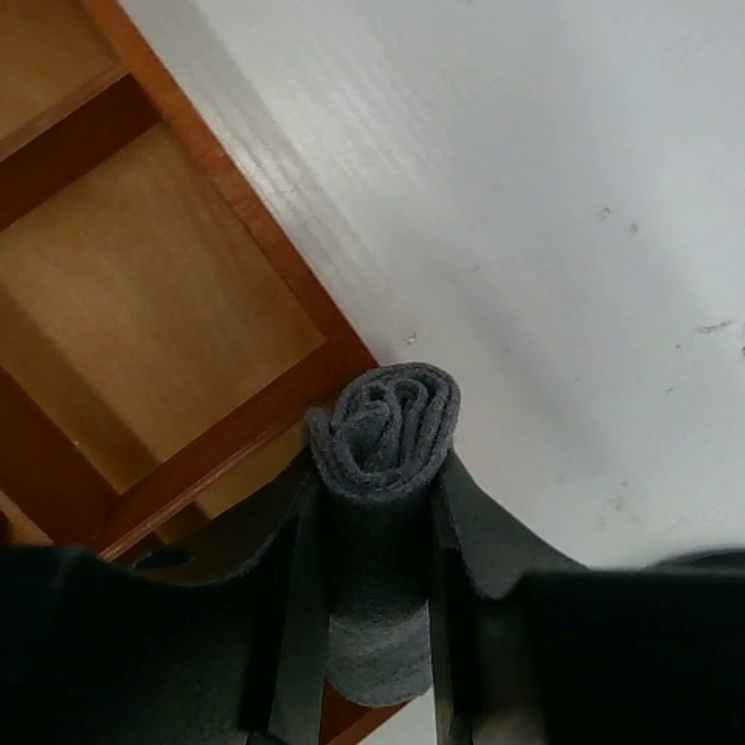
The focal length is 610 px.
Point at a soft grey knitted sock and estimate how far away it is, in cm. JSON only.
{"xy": [382, 446], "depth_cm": 13.1}
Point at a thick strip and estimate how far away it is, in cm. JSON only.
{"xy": [41, 159], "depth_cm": 14.2}
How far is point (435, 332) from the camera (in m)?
0.207
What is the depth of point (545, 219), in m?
0.209
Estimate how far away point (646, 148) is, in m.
0.213
